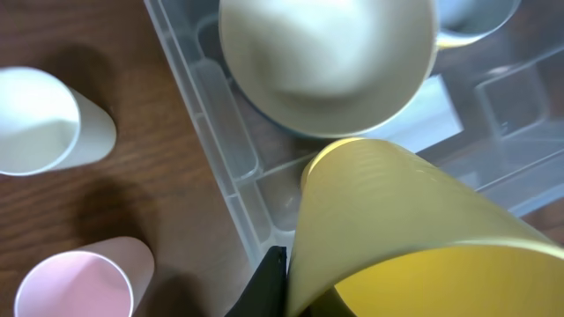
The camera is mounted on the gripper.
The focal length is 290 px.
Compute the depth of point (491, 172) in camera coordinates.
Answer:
about 0.332 meters
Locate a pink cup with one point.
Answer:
(75, 283)
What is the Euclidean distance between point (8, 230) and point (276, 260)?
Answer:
about 0.330 meters
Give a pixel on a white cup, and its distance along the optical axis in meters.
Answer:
(36, 123), 0.240 meters
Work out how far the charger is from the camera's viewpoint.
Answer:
I can't find the charger in this picture.
